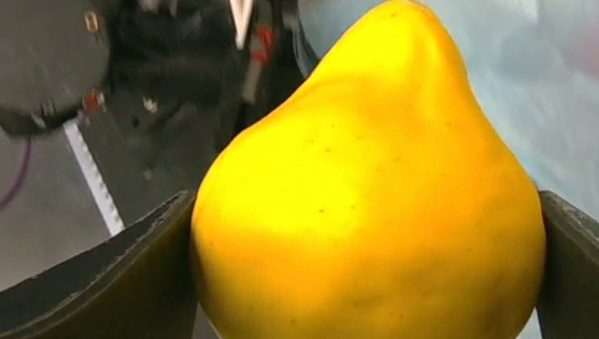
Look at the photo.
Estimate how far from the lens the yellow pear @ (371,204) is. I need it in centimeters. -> Somewhere near 10.8 centimeters.
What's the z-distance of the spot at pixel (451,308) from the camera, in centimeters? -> About 10.8 centimeters from the camera.
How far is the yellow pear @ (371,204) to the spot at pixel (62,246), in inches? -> It's about 18.3 inches.
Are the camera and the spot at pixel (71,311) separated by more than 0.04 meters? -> Yes.
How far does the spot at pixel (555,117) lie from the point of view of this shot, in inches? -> That's 10.4 inches.
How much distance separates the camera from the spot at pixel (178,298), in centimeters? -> Estimated at 12.7 centimeters.
